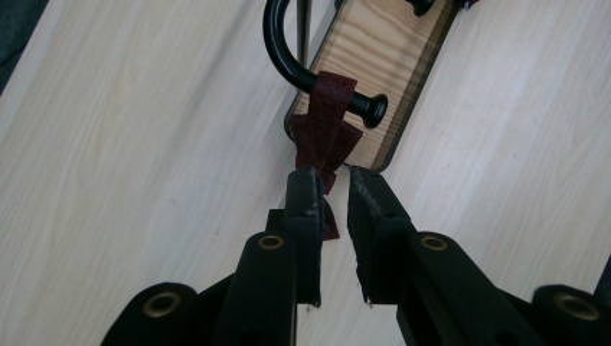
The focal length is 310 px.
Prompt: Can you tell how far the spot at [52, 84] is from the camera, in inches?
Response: about 12.1 in

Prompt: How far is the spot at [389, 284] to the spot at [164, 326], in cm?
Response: about 5.5 cm

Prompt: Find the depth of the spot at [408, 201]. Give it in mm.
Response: about 296 mm

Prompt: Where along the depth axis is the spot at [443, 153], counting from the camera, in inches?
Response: about 11.7 in

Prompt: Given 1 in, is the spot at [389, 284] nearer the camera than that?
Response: no

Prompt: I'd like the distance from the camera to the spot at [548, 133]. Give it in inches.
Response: about 11.6 in

